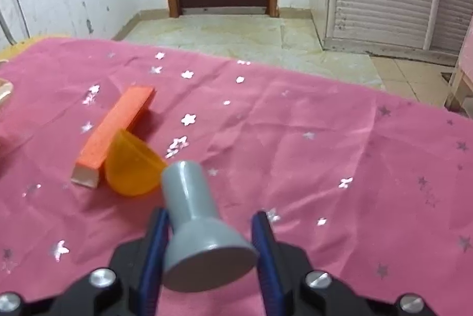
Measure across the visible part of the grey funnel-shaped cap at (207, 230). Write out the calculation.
Physical size ≈ 4.1 cm
Edges: (207, 182), (209, 290)
Size in the image = √((209 - 207)² + (290 - 182)²) = 108 px
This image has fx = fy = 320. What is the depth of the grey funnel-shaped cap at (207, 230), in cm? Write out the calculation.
Distance = focal length · physical size / size in the image = 320 · 4.1 / 108 = 12.1 cm
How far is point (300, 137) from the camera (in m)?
0.224
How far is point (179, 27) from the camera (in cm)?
235.7
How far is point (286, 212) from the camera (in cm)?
17.8
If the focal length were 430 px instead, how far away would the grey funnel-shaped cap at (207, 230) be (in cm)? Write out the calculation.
Distance = focal length · physical size / size in the image = 430 · 4.1 / 108 = 16.3 cm
